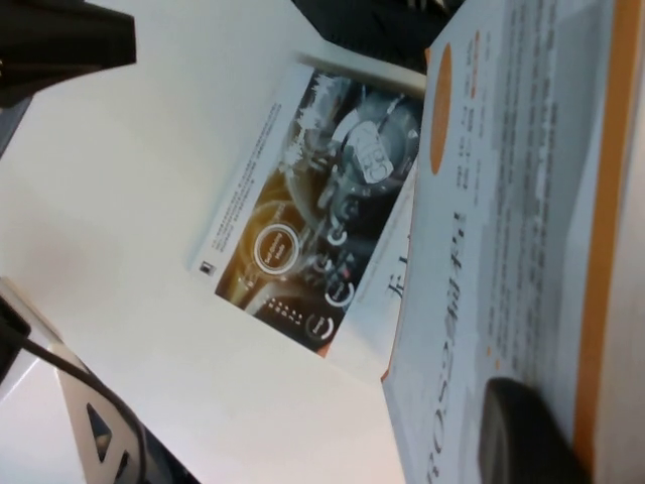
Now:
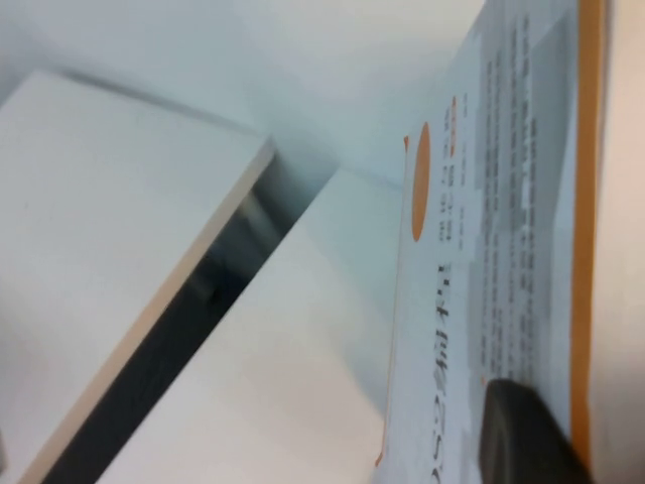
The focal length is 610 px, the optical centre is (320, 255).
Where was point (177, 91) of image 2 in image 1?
out of view
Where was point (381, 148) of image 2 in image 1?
out of view
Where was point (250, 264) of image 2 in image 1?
out of view
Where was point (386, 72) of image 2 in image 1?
out of view
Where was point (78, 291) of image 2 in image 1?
out of view
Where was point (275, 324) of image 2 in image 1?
out of view
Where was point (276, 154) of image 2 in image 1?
out of view
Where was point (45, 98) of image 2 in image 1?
out of view
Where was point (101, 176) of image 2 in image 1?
out of view
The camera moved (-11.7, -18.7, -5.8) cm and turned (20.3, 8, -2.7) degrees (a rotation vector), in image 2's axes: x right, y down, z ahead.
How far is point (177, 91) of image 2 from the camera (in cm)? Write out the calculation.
Match in image 1: out of view, so can't triangulate
Estimated depth: about 88.0 cm
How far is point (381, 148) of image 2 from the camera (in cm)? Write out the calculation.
Match in image 1: out of view, so can't triangulate
Estimated depth: about 71.5 cm
